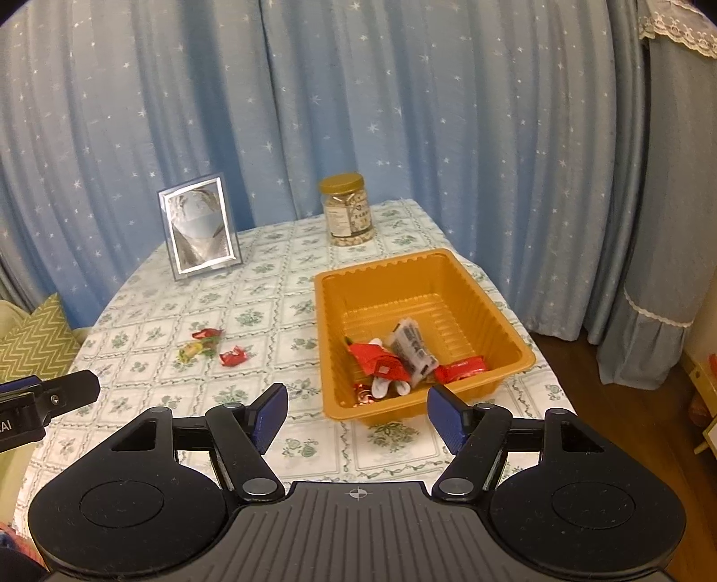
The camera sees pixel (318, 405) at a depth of 0.383 m.
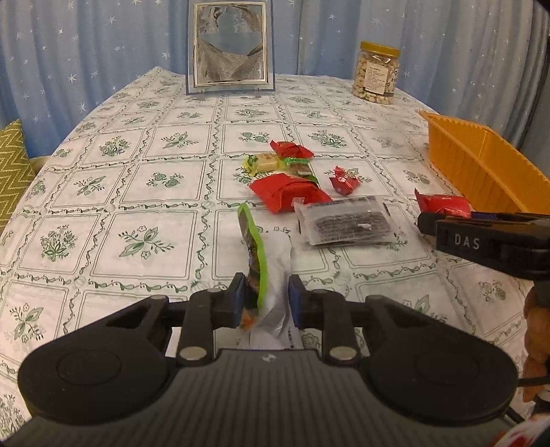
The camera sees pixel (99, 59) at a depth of 0.562 m.
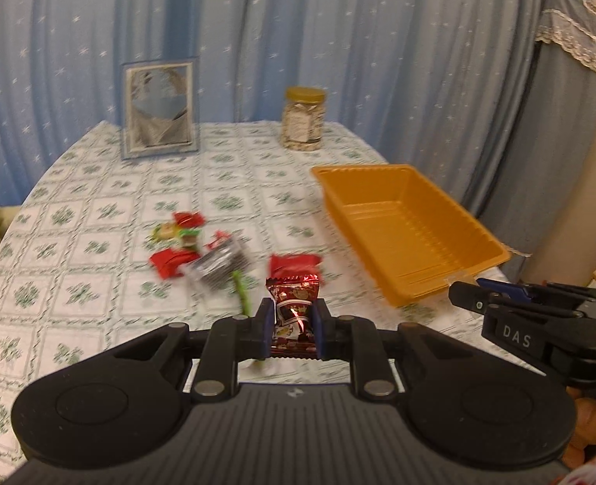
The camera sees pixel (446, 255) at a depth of 0.418 m.
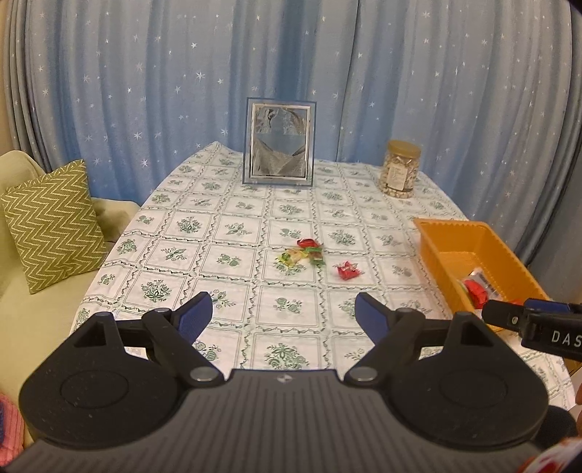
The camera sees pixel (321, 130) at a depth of 0.837 m.
